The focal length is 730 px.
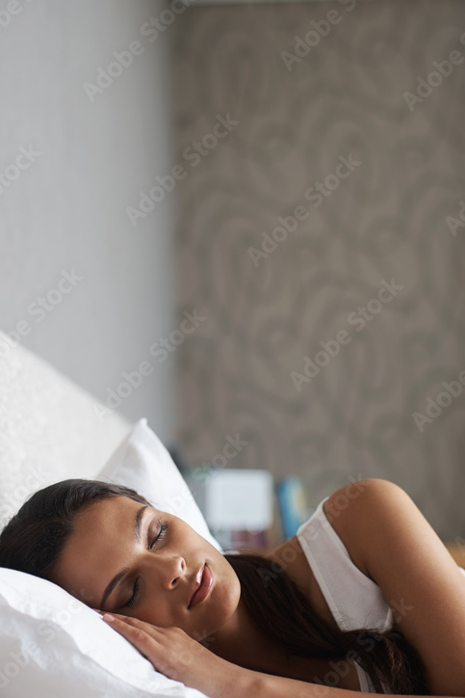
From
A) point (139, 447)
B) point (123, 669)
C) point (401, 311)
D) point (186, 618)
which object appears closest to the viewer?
point (123, 669)

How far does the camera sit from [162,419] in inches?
110

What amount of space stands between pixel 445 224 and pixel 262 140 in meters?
0.88

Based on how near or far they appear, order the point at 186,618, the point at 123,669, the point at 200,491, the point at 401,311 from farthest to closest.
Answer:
the point at 401,311
the point at 200,491
the point at 186,618
the point at 123,669

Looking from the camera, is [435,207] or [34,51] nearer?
[34,51]

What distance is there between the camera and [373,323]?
314cm

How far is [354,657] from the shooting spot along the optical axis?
1015 mm

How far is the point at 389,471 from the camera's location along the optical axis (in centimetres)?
309

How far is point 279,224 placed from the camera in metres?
3.21

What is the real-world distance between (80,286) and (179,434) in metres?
1.63

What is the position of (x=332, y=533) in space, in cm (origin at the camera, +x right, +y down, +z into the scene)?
(16, 29, 112)

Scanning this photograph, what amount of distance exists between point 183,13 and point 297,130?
0.72 metres

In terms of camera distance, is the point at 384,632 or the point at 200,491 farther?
the point at 200,491

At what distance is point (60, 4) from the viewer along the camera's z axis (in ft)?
4.81

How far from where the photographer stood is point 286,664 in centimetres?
107

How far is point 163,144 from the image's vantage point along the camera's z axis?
2.90 m

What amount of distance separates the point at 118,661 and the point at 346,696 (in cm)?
27

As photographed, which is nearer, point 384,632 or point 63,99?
point 384,632

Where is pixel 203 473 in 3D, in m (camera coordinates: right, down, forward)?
(-0.11, 0.47, 2.72)

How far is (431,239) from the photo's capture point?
316cm

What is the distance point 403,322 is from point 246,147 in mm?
1036

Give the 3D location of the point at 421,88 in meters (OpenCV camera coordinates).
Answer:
(0.82, -1.14, 3.21)

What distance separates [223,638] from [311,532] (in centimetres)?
21
